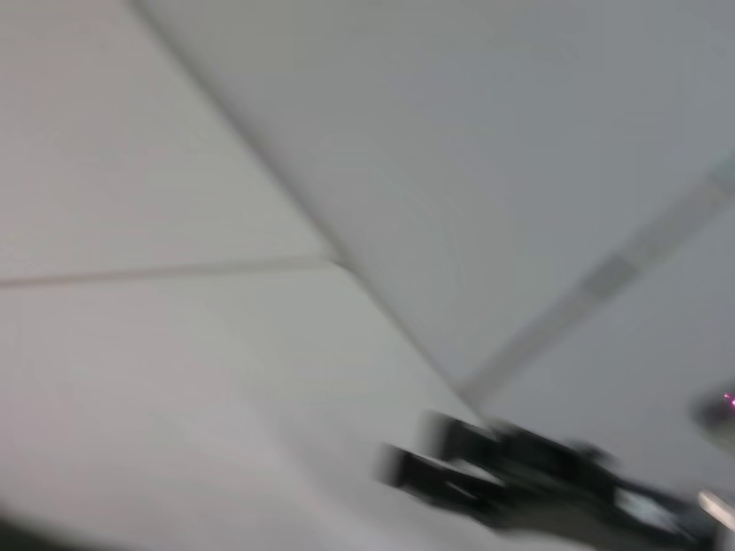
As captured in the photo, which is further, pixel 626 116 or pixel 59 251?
pixel 626 116

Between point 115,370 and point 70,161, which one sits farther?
point 70,161

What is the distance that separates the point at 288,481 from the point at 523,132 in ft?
1.32

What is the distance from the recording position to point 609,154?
2.056ft

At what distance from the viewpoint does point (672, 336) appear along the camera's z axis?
614mm

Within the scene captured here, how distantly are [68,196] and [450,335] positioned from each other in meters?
0.38

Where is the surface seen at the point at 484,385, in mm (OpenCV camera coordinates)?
(122, 103, 686)

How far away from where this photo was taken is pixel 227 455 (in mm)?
407

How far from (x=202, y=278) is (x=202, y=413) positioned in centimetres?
13.9

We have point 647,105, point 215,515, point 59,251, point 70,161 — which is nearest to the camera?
point 215,515

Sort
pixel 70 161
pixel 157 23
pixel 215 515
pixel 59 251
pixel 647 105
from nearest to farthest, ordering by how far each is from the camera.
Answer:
pixel 215 515, pixel 59 251, pixel 70 161, pixel 647 105, pixel 157 23

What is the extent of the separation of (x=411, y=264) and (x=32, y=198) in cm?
36.8

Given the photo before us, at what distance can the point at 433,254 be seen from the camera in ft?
2.30

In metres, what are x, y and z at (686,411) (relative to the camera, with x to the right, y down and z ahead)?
(0.285, 0.115, 0.616)

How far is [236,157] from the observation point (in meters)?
0.74

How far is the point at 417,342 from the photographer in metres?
0.71

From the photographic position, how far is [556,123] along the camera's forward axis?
646 millimetres

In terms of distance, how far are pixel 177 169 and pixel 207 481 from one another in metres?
0.33

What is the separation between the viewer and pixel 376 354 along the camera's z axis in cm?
63.0

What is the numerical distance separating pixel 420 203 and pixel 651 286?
228 mm

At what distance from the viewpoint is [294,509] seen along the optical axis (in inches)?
16.18

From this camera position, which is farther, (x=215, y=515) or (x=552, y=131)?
(x=552, y=131)

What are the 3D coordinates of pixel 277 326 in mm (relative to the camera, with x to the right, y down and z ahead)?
(-65, 37, 549)
